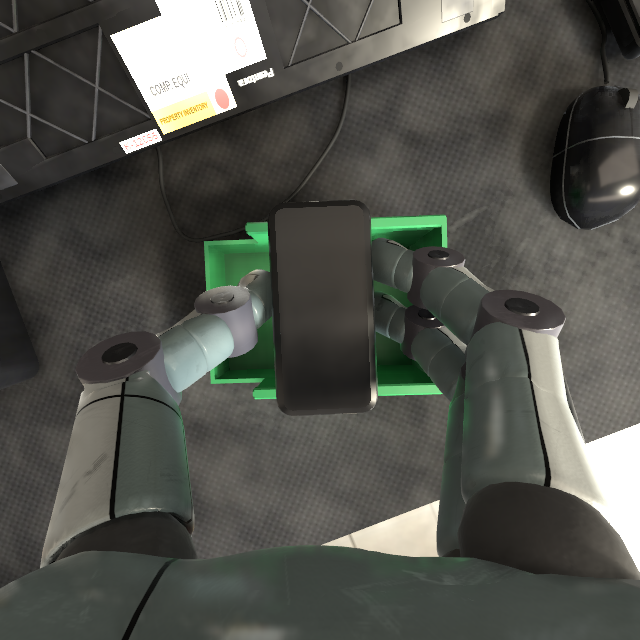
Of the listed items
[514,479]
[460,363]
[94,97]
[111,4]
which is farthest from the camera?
[94,97]

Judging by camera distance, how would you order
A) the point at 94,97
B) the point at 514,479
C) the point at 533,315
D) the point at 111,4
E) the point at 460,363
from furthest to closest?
1. the point at 94,97
2. the point at 111,4
3. the point at 460,363
4. the point at 533,315
5. the point at 514,479

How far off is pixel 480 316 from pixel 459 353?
2.3cm

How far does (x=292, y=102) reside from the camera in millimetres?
257

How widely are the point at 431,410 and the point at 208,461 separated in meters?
0.197

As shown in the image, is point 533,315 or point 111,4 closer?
point 533,315

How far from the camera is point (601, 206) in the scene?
0.232 meters

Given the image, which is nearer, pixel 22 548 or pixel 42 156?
pixel 42 156

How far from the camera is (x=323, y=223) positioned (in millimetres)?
106

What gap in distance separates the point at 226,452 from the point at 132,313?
0.474 feet

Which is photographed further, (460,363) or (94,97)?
(94,97)

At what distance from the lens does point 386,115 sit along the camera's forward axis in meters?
0.256

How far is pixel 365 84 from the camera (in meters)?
0.255

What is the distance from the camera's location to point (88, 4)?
191 mm

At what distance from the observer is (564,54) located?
0.251 metres

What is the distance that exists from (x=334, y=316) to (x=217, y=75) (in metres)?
0.223

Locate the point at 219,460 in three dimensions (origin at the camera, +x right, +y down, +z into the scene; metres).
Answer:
(-0.087, 0.122, 0.271)

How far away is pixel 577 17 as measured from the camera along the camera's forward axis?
0.818 ft

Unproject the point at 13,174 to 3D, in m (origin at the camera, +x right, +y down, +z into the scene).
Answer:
(-0.232, -0.110, 0.235)

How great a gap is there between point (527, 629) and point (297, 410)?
0.085 meters

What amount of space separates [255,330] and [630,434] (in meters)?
1.483

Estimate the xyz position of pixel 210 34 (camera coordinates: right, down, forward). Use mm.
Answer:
(-73, -191, 209)

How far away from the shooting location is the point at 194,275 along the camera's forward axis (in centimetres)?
26.5
